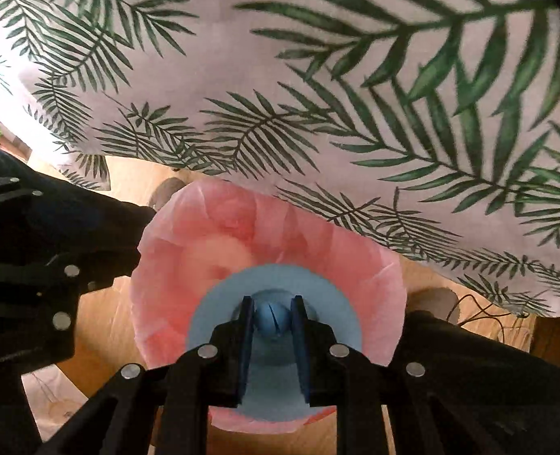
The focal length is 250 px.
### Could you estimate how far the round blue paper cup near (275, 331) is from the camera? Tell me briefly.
112 millimeters, roughly.

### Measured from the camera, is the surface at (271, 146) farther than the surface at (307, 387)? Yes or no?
Yes.

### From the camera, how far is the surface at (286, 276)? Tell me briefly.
I'd say 144 millimeters.

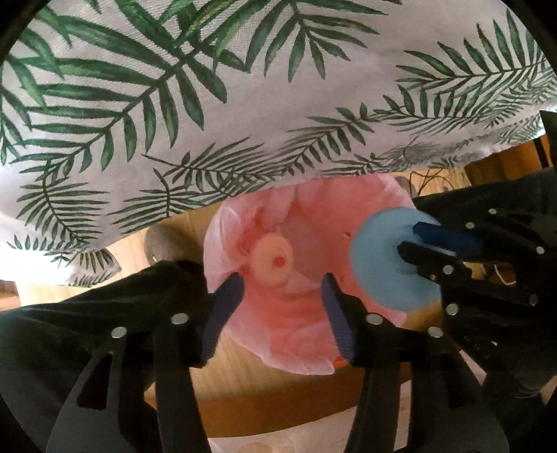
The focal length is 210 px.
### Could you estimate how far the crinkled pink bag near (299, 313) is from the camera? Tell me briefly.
384 millimeters, roughly.

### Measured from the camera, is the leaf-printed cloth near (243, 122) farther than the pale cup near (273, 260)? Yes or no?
No.

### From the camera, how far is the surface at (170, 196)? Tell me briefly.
I'd say 164 millimeters.

